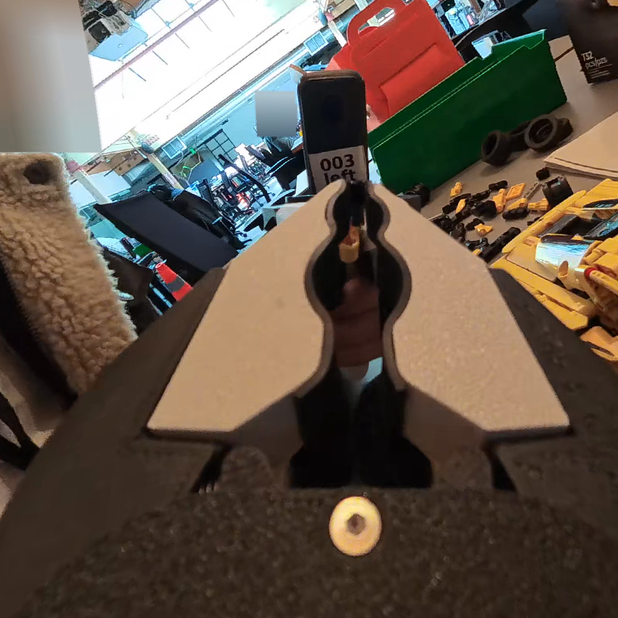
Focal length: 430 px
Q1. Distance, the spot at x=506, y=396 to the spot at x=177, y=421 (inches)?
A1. 2.0in

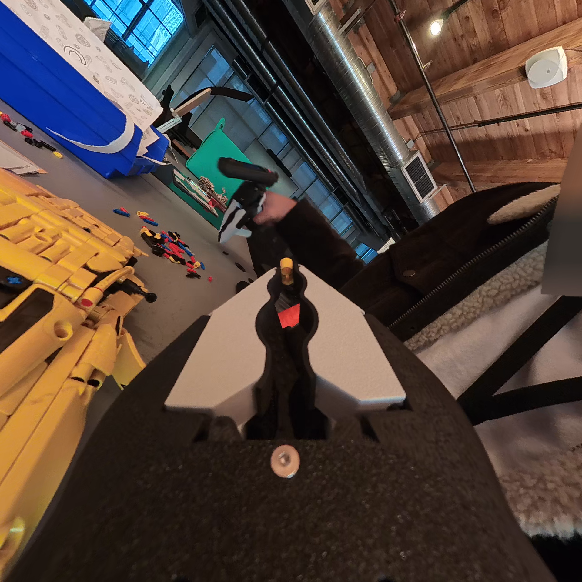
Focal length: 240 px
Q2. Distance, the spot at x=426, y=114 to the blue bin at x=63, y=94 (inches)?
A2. 179.4in

